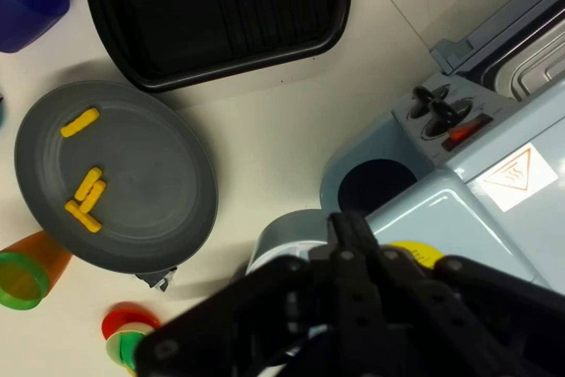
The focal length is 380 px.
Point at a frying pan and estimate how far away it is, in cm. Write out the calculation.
Location: (133, 172)
Edges: (30, 109), (202, 244)
Span in the image = sqrt((202 - 30)^2 + (244 - 109)^2) = 219 px
True span ≈ 25.1 cm
Depth = focal length * true span / span in the image = 380 * 25.1 / 219 = 43.6 cm
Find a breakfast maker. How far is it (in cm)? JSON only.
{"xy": [466, 214], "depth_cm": 24.0}
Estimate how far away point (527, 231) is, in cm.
24.5
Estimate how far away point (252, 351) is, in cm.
10.4
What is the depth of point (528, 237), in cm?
24.6
